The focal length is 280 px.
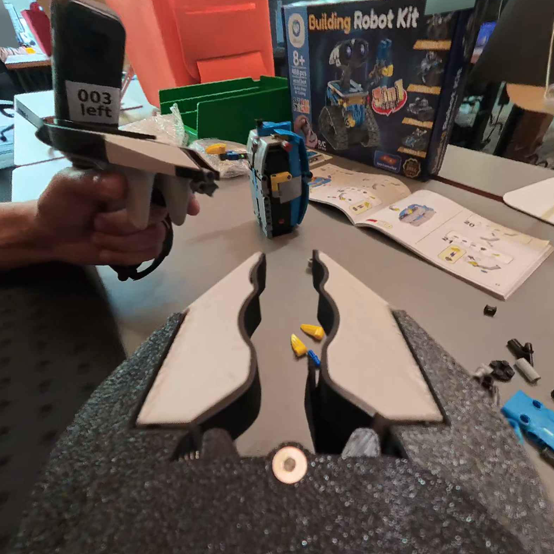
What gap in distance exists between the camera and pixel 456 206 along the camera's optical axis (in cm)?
37.1

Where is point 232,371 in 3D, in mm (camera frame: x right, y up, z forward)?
(-11, -25, 74)

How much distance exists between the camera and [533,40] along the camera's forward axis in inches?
12.53

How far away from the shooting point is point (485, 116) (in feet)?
5.394

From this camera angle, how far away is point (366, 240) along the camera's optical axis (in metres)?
0.347

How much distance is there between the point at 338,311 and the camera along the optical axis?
9.3 centimetres

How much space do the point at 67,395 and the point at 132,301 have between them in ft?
0.359

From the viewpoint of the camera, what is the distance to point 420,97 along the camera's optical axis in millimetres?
394

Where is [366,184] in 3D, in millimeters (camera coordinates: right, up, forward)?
(137, 139, 428)

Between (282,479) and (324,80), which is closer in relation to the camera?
(282,479)

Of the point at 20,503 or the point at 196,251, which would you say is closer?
the point at 20,503

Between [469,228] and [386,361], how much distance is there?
0.348 meters

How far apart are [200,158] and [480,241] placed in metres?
0.320

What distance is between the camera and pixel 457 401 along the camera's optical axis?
0.063 m

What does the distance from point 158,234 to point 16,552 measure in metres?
0.241

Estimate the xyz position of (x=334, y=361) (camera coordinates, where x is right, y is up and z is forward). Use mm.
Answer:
(16, -23, 75)

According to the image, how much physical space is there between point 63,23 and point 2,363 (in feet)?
0.812

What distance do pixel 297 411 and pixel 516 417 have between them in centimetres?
14.2

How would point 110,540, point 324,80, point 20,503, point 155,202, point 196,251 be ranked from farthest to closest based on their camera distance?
point 324,80
point 196,251
point 155,202
point 20,503
point 110,540

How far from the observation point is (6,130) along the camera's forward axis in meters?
3.297

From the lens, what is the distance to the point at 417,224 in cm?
34.4

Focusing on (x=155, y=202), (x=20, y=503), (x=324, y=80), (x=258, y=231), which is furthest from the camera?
(x=324, y=80)
